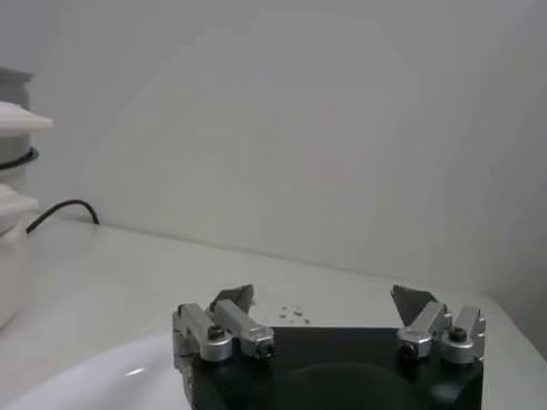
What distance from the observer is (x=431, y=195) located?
51.2cm

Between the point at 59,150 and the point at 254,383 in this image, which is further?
the point at 59,150

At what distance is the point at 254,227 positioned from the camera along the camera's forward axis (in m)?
0.58

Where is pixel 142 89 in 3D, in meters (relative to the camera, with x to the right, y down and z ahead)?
(-0.195, -0.173, 0.565)

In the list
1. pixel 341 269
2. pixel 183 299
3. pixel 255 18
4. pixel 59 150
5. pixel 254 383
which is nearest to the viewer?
pixel 254 383

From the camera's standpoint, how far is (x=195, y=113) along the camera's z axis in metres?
0.56

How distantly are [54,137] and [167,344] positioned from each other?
1.502 ft

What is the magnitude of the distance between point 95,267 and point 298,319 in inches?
10.43

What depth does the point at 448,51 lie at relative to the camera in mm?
465

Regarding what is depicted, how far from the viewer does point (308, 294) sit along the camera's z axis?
1.564ft

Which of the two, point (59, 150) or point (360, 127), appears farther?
point (59, 150)

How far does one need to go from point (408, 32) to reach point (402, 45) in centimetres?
1.7

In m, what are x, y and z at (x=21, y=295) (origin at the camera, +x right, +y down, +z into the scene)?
(-0.234, 0.085, 0.361)

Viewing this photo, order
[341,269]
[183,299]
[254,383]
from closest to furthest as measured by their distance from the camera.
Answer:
[254,383]
[183,299]
[341,269]

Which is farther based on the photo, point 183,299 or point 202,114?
point 202,114

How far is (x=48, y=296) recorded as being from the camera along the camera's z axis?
40.6 cm

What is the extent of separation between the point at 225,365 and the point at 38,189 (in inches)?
24.75

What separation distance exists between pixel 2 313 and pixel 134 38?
0.40 metres

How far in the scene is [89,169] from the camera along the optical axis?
0.61 metres

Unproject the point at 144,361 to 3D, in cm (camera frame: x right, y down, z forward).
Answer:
(-10.0, 12.2, 29.3)

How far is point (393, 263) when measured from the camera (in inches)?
21.52

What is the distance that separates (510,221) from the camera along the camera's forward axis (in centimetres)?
49.8

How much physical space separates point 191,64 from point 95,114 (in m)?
0.17
